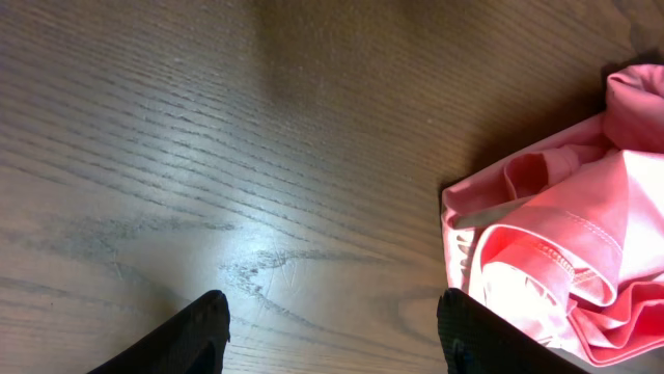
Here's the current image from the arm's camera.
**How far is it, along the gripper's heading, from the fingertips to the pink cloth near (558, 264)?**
5.1 centimeters

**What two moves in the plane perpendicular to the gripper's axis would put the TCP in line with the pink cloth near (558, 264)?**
right by 10.3 centimeters, down by 2.6 centimeters

